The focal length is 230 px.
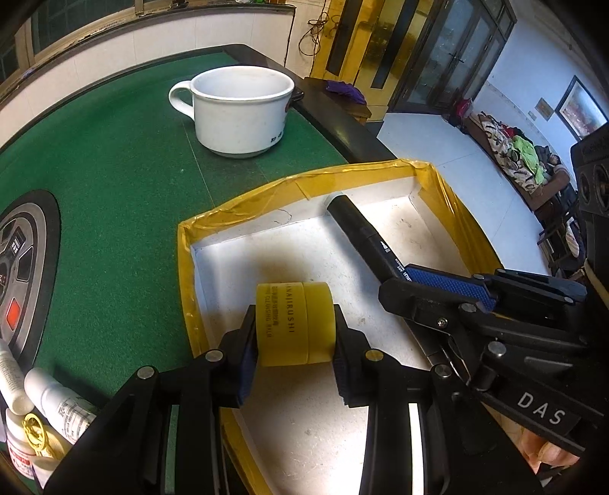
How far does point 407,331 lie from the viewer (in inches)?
5.33

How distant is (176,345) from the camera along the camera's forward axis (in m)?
0.118

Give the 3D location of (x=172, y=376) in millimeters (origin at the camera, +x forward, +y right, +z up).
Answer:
(65, -41, -43)

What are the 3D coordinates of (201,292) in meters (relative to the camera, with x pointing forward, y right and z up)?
(0.127, -0.053, -0.024)

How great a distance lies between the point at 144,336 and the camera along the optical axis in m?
0.116

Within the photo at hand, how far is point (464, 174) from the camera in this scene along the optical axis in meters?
1.740

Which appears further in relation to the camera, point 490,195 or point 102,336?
point 490,195

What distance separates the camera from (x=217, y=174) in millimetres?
183

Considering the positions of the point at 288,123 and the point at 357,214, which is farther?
the point at 288,123

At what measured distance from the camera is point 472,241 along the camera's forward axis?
13.6 cm

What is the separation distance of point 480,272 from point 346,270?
0.341 ft

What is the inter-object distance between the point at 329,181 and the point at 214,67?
358mm

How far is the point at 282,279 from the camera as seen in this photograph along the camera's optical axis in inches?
5.48

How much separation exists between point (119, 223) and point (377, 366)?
192 millimetres

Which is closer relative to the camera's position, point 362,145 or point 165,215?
point 165,215

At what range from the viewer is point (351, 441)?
102 millimetres

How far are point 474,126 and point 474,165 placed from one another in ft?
3.419
